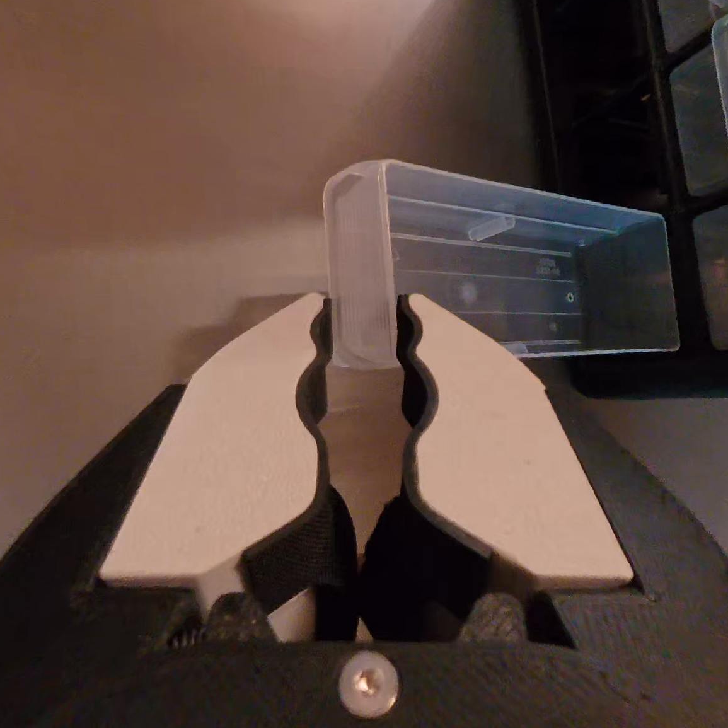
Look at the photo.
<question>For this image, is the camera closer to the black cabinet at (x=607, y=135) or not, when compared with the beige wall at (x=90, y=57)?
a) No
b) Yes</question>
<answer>a) No</answer>
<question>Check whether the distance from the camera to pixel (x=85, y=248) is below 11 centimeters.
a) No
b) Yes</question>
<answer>a) No</answer>
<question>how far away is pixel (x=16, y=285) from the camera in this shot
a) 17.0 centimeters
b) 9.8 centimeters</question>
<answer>a) 17.0 centimeters</answer>
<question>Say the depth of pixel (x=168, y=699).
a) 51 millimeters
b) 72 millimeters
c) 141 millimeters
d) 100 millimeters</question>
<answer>a) 51 millimeters</answer>
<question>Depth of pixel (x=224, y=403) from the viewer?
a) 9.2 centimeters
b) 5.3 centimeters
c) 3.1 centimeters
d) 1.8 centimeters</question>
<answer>a) 9.2 centimeters</answer>
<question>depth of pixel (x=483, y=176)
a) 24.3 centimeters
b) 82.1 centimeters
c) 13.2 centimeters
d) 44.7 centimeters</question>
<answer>a) 24.3 centimeters</answer>
